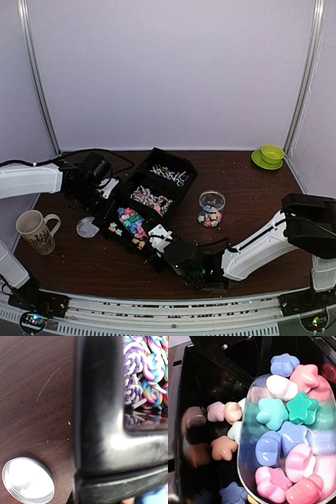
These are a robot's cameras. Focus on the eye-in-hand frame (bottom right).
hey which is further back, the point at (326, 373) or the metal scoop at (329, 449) The point at (326, 373)
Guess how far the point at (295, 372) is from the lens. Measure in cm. 14.6 centimeters
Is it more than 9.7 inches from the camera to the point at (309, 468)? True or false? False
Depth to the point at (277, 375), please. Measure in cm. 14.2 centimeters
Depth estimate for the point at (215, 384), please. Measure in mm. 206 millimeters
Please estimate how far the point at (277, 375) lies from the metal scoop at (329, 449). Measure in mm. 62 millimeters
